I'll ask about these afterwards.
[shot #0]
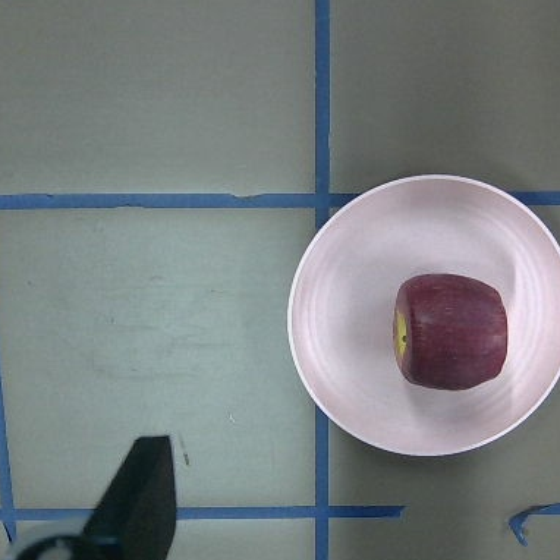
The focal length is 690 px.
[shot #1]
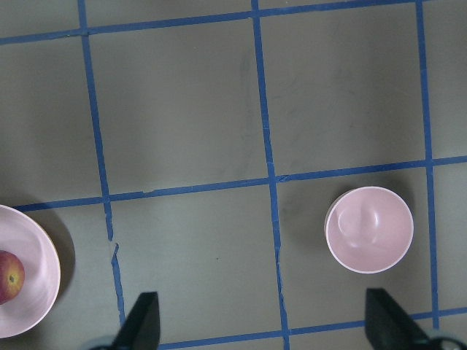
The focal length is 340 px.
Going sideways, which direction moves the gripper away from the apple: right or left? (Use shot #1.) Right
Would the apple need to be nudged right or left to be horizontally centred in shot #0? Left
